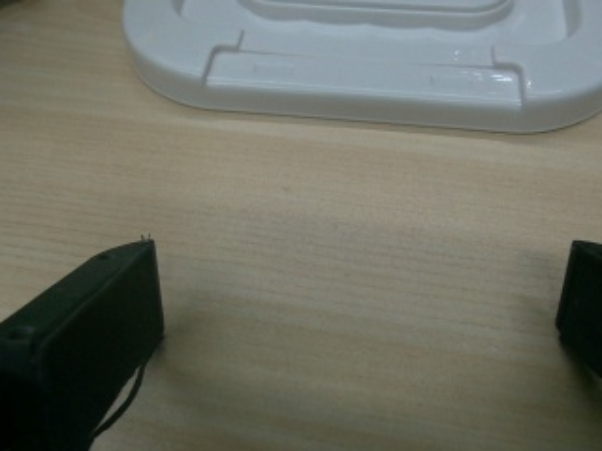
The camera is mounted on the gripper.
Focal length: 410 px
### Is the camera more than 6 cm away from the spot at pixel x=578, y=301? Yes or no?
yes

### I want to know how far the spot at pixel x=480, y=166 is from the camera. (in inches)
Close to 4.6 in.

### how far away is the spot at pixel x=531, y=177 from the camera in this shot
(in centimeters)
It's roughly 11.4 cm from the lens.

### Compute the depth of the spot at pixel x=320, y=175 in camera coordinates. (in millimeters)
I'd estimate 119 mm.

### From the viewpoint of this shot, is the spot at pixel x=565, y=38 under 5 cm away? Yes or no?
no

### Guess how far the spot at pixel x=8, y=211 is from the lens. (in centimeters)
It's roughly 12.1 cm from the lens.

